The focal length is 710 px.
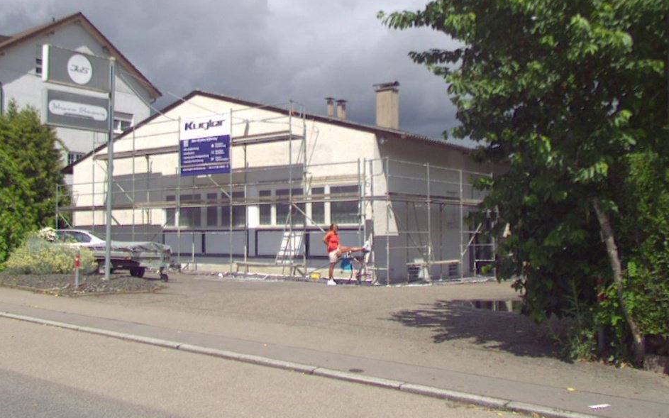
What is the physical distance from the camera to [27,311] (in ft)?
38.1

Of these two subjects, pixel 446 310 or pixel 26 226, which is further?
pixel 26 226

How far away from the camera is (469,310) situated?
12964mm

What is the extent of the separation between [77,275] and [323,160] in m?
10.2

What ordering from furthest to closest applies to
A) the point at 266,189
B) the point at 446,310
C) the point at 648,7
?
the point at 266,189 > the point at 446,310 > the point at 648,7

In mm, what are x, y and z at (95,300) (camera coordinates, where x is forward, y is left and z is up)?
(13371, 4662, -1735)

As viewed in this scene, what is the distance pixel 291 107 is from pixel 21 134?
14470 mm

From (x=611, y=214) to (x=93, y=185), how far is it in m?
24.6

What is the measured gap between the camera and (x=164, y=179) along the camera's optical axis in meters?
25.2

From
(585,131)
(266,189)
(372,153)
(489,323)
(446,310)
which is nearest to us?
(585,131)

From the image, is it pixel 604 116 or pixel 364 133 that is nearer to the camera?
pixel 604 116

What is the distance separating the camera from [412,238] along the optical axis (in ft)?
76.8

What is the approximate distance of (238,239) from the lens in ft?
80.5

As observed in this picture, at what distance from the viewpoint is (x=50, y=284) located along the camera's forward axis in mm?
14638

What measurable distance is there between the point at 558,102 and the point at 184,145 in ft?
58.1

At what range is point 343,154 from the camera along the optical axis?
22.2 metres

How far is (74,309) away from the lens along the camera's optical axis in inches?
464

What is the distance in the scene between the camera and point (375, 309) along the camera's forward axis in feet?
39.9

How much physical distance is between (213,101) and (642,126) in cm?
1990

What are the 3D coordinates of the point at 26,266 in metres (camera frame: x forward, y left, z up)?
(15.95, 7.25, -1.31)

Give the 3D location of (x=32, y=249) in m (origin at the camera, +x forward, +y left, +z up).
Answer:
(16.50, 7.35, -0.96)

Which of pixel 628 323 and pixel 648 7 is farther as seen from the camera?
pixel 628 323

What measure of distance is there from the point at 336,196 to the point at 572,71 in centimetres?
1362
